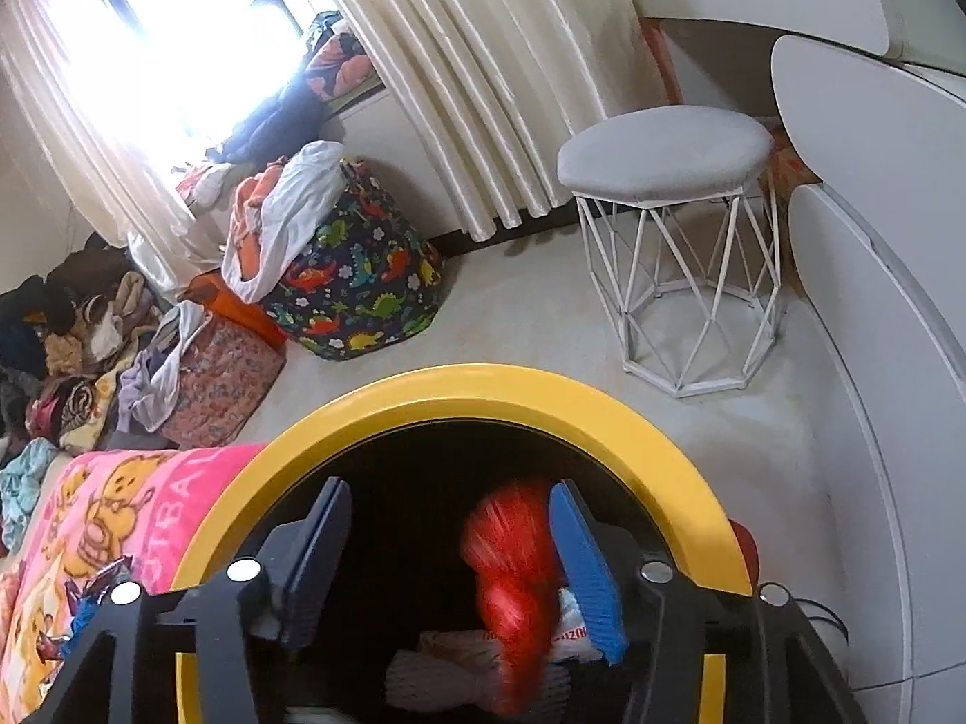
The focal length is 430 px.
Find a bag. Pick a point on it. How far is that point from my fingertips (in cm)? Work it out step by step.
Where the fingertips would meet: pixel (455, 499), depth ≈ 12.9 cm
Bag: pixel (363, 289), depth ≈ 109.9 cm
Forward = object depth − fingertip depth = 109.9 − 12.9 = 97.0 cm
Right of the fingertips ≈ -23.7 cm
Down from the fingertips ≈ -28.3 cm
Total distance = √(forward² + right² + down²) = √(97.0² + (-23.7)² + (-28.3)²) = 103.8 cm
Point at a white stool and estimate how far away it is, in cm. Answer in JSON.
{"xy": [654, 162], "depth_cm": 45.9}
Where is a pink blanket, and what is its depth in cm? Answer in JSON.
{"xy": [117, 504], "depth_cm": 35.4}
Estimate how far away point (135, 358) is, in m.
1.31
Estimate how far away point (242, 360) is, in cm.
139.0
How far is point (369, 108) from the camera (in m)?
1.07
